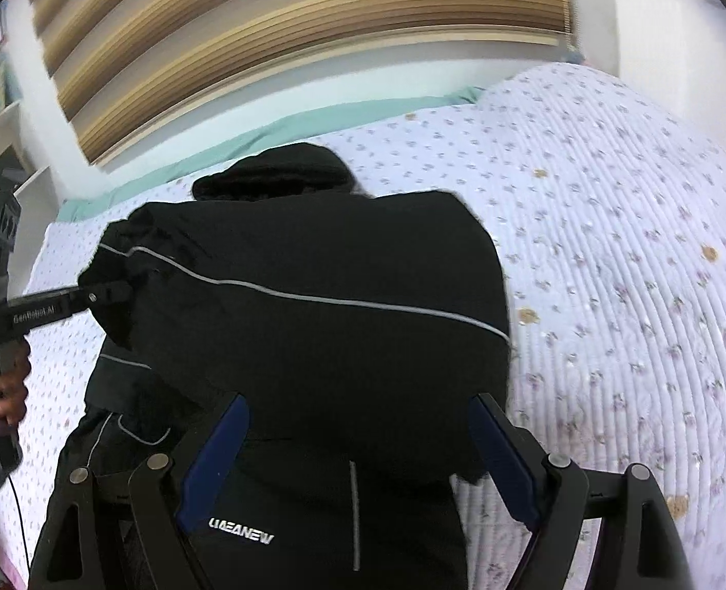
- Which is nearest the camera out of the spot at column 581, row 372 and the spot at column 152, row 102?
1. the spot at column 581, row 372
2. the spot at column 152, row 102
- 1
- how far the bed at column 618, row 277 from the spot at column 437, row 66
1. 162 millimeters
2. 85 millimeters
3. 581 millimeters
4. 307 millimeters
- 3
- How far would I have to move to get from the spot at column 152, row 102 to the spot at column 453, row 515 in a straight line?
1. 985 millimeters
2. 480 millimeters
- 1
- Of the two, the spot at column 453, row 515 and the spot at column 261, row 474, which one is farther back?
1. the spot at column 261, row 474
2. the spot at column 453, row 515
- 1
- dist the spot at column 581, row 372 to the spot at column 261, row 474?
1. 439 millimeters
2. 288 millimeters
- 2
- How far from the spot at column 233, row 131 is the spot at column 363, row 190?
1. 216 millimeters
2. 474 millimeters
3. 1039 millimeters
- 2
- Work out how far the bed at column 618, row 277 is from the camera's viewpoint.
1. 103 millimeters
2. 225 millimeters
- 2
